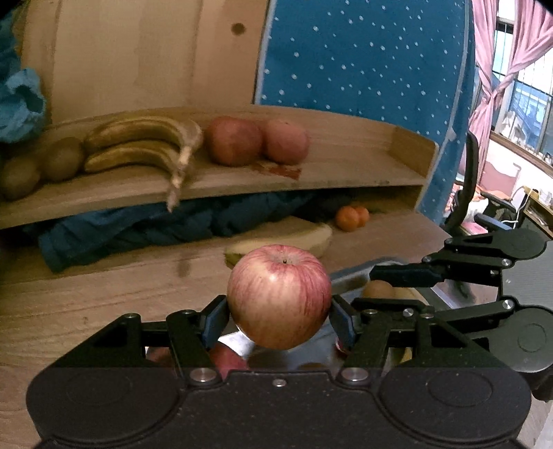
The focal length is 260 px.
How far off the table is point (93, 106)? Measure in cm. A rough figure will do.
14 centimetres.

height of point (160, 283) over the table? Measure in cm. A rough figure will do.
0 centimetres.

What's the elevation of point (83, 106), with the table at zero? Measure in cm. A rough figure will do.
15 centimetres.

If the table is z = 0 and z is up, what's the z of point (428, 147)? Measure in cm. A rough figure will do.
12 centimetres.

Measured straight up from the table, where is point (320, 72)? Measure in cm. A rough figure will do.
20 centimetres.

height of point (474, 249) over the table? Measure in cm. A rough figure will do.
11 centimetres.

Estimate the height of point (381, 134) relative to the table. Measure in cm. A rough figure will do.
11 centimetres.

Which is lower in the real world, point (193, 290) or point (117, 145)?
Point (193, 290).

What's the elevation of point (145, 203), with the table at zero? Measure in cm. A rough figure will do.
5 centimetres.

